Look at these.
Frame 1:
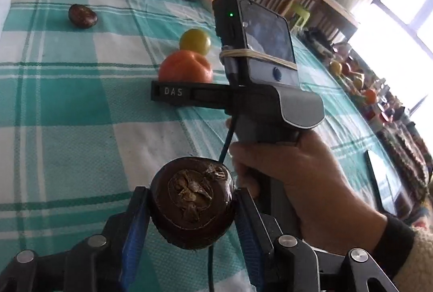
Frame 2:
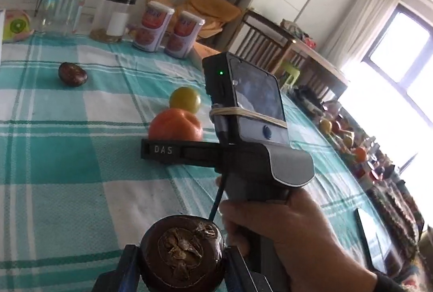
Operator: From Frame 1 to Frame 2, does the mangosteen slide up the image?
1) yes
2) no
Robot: 2) no
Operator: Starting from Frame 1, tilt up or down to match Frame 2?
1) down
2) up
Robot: 2) up
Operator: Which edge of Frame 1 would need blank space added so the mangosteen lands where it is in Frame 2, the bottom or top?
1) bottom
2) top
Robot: 2) top
